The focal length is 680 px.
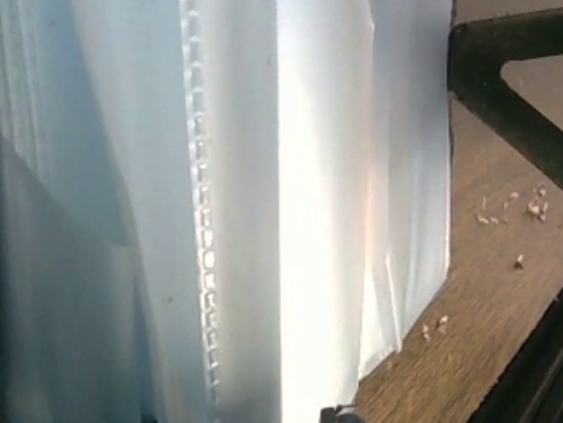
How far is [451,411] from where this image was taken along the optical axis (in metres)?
0.24

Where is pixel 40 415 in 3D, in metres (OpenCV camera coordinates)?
(-0.027, 0.023, 0.076)

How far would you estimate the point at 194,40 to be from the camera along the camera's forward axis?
0.237 ft

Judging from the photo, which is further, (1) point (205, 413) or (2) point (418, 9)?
(2) point (418, 9)

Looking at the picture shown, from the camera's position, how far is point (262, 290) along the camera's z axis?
8.8 cm

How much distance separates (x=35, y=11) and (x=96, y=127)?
0.01 meters

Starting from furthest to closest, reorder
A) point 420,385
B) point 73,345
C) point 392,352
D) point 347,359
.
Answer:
point 420,385 > point 392,352 > point 347,359 > point 73,345

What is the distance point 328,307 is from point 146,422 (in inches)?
1.47

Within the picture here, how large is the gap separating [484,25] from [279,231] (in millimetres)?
95

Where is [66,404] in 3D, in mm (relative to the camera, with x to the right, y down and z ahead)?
(-25, 22, 77)

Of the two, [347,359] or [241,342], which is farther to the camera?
[347,359]

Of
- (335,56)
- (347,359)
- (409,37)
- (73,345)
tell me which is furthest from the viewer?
(409,37)

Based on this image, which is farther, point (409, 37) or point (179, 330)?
point (409, 37)

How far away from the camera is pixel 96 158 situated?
0.232ft

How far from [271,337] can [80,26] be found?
0.155ft

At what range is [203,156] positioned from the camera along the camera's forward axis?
0.08 metres

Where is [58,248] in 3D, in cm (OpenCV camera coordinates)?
(-2.4, 0.4, 7.1)

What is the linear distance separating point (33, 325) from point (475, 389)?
220 millimetres

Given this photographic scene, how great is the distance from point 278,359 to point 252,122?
0.03 metres

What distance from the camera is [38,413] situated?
2.98 inches

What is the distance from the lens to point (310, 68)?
3.66 inches

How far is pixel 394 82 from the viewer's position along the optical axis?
0.436 feet

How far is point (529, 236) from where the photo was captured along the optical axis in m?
0.30
